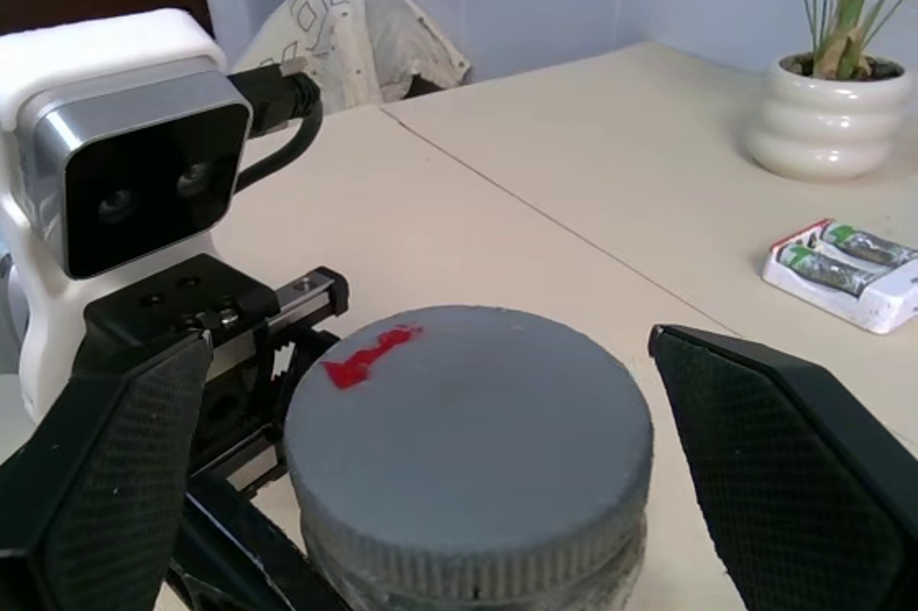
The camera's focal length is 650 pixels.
**I'd like the distance from the camera to the grey ribbed lid.**
85 millimetres

**Can you tell whether the grey ribbed lid is broader than 20 millimetres? (Y/N)**
Y

